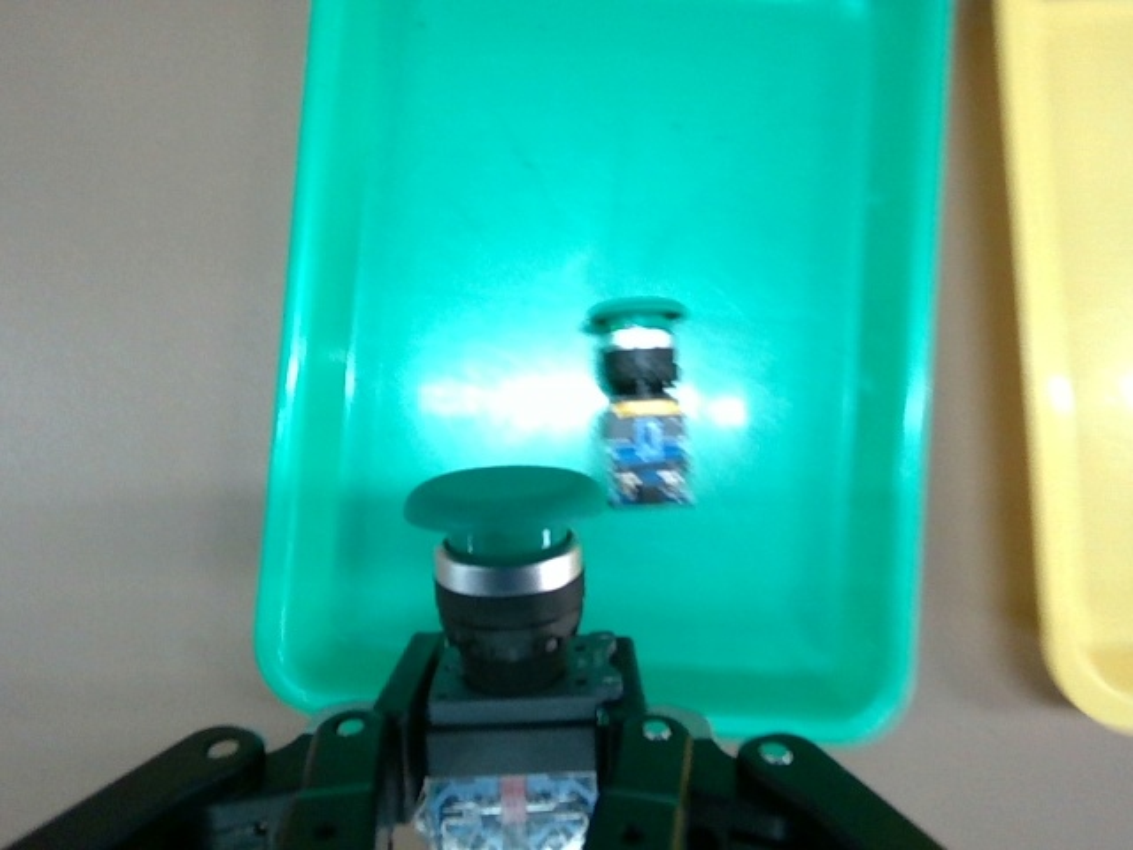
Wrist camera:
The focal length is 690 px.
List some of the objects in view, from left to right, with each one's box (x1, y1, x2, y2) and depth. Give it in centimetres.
- green plastic tray: [257, 0, 951, 742]; 28.4 cm
- yellow plastic tray: [997, 0, 1133, 733]; 29.7 cm

